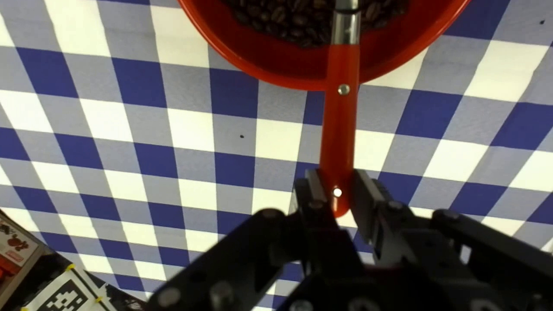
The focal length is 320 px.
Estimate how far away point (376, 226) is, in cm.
12.6
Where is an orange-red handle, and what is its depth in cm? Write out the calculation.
Pixel: (342, 69)
Edges: (322, 129), (355, 131)
Span in the image = √((355 − 322)² + (131 − 129)²) = 33 px
True span ≈ 1.6 cm
Distance from the camera = focal length × true span ÷ span in the image = 320 × 1.6 ÷ 33 = 15.5 cm
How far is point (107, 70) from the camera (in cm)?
26.8
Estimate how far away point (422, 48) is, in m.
0.17
